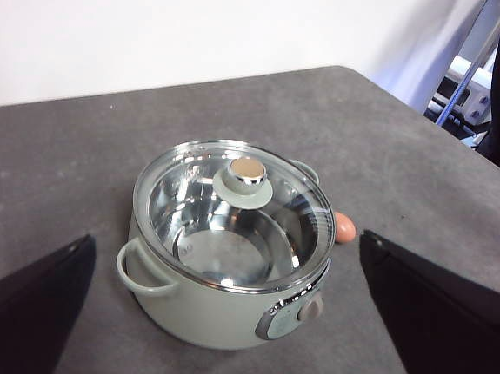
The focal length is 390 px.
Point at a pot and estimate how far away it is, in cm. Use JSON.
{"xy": [203, 310], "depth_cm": 39.5}
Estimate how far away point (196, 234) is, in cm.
54.8
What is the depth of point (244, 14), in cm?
91.7
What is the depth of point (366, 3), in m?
1.12
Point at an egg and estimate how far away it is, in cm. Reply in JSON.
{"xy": [344, 226], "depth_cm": 62.0}
